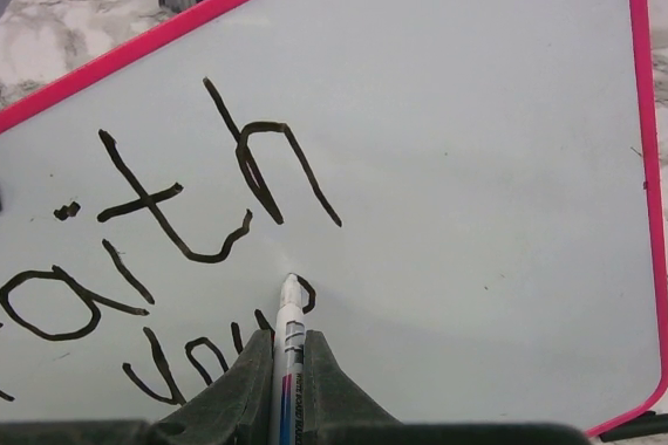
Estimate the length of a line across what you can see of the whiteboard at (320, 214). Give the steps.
Physical size ~ 27.2 cm
Edge pixels: (0, 214), (658, 214)
Size in the image = 658 - 0 = 658 px
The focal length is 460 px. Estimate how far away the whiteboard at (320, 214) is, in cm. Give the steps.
Depth = focal length * physical size / size in the image = 460 * 27.2 / 658 = 19.0 cm
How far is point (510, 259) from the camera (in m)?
0.204
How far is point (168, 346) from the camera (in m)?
0.198
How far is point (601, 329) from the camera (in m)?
0.230
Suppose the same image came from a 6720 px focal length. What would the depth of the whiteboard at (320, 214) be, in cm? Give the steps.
Depth = focal length * physical size / size in the image = 6720 * 27.2 / 658 = 277.8 cm
